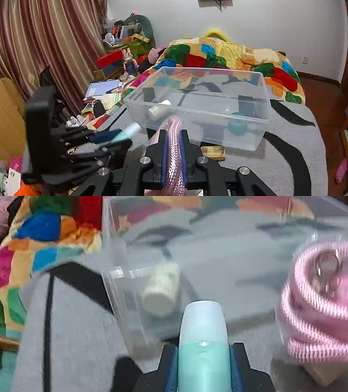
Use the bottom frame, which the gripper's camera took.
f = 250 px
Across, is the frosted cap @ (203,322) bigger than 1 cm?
Yes.
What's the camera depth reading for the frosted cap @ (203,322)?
12.5 cm.
